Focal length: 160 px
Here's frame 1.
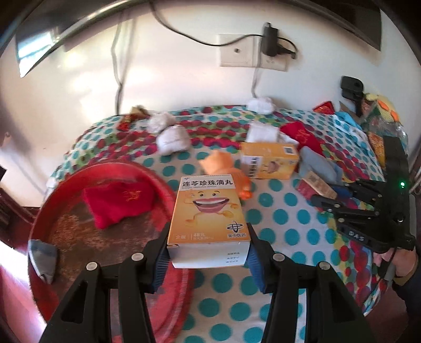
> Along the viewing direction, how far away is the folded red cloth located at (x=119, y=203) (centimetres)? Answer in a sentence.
The folded red cloth located at (x=119, y=203) sits 19.2 cm from the camera.
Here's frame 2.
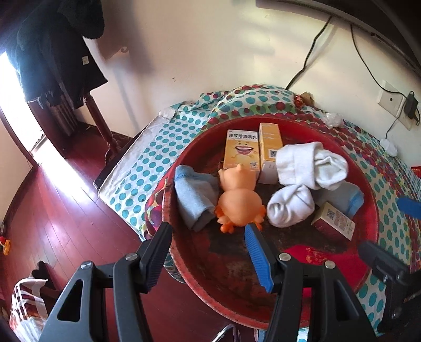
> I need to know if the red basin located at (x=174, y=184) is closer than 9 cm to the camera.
no
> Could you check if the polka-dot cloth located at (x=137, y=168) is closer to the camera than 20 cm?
no
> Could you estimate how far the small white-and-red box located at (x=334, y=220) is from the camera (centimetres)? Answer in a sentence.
Relative to the camera, the small white-and-red box located at (x=334, y=220) sits at a depth of 15.8 cm.
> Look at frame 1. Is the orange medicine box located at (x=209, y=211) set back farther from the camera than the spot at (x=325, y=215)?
no
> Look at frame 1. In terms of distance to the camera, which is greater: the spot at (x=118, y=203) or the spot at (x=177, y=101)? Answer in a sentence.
Between the spot at (x=118, y=203) and the spot at (x=177, y=101), the more distant from the lens is the spot at (x=177, y=101).
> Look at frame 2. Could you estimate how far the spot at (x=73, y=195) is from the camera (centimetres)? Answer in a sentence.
The range from the camera to the spot at (x=73, y=195) is 100.8 cm.
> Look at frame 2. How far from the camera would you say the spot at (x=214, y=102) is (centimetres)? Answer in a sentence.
The z-distance from the camera to the spot at (x=214, y=102) is 52.0 cm.
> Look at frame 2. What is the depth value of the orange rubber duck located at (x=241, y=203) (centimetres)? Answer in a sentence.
The estimated depth of the orange rubber duck located at (x=241, y=203) from the camera is 17.1 cm.
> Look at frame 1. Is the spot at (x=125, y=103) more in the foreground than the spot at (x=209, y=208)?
no
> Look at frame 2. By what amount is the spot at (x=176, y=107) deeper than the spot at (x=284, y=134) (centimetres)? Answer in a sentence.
The spot at (x=176, y=107) sits deeper in the scene than the spot at (x=284, y=134), by 31.6 cm.
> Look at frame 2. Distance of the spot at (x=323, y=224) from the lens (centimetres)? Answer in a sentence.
The depth of the spot at (x=323, y=224) is 16.7 cm.
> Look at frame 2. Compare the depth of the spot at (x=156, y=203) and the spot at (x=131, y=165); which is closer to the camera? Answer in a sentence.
Looking at the spot at (x=156, y=203) and the spot at (x=131, y=165), the camera sits closer to the spot at (x=156, y=203).
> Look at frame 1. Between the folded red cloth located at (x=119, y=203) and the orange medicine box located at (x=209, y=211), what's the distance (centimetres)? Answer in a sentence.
Going straight from the folded red cloth located at (x=119, y=203) to the orange medicine box located at (x=209, y=211) covers 14.6 cm.
